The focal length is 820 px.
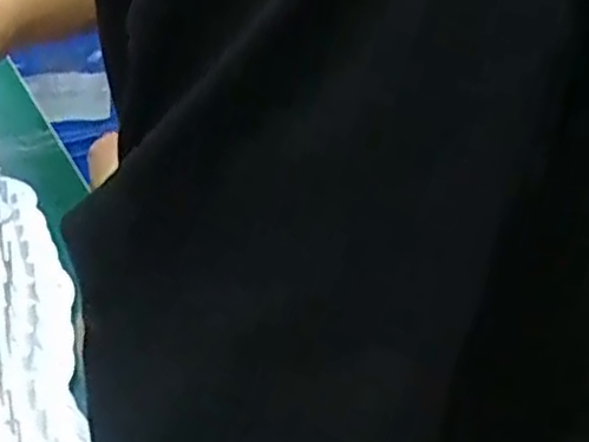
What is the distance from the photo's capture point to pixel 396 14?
0.211 meters

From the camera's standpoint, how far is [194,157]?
27.9cm

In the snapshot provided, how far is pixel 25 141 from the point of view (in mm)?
637

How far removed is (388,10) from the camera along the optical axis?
211 millimetres

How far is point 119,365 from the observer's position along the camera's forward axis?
302 mm
